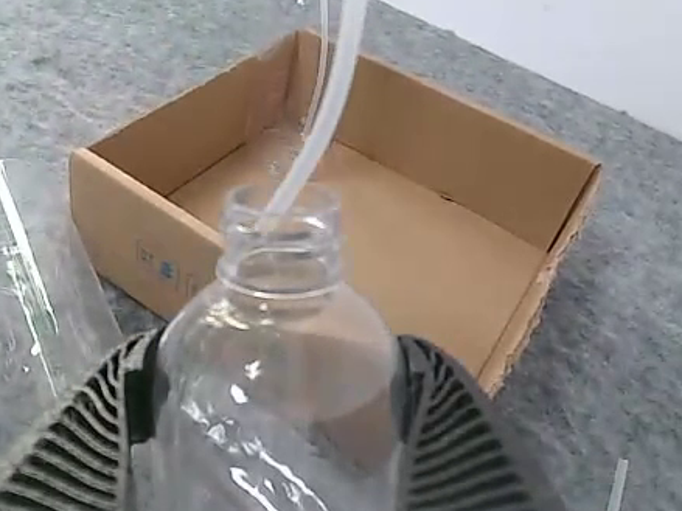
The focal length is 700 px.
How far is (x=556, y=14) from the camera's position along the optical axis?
48.0 centimetres

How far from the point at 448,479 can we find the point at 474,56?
463 mm

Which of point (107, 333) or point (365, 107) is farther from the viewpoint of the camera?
point (365, 107)

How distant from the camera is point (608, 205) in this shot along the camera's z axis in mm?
403

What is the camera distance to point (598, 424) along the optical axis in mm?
293

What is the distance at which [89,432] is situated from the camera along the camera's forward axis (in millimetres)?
100

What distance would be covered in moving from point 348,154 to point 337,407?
0.292 metres

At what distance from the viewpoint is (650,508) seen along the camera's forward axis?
0.890 ft

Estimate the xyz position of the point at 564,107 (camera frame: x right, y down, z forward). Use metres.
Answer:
(0.152, -0.101, 0.482)

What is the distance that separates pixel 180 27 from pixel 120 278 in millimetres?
262

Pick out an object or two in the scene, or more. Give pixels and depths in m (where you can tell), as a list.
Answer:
- cardboard box [145,227]: 0.239 m
- bottle [280,351]

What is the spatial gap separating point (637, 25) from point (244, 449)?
1.429 ft

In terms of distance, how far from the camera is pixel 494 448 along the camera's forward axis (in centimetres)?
9.8

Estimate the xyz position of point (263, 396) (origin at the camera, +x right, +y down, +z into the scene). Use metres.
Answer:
(-0.013, 0.023, 0.115)

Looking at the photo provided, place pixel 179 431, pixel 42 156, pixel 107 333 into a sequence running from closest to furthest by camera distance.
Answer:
pixel 179 431 → pixel 107 333 → pixel 42 156

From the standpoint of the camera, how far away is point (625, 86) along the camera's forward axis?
0.480 metres

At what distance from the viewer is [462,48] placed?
0.520 meters

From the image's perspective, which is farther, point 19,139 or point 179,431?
point 19,139
